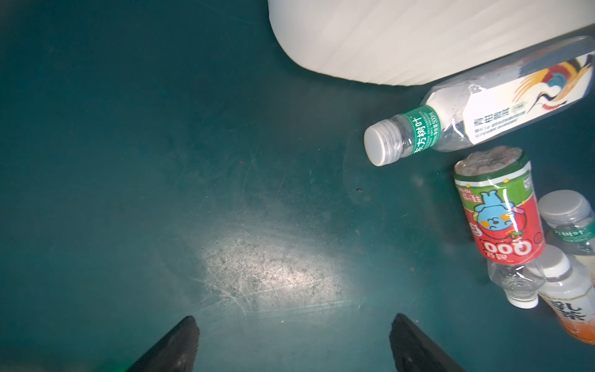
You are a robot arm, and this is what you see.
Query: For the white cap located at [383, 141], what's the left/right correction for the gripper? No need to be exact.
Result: Right by 8 centimetres
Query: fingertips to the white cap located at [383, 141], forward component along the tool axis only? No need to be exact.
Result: 13 centimetres
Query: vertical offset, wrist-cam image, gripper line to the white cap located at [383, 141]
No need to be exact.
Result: Up by 4 centimetres
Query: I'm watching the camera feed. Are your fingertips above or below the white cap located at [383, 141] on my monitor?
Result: Below
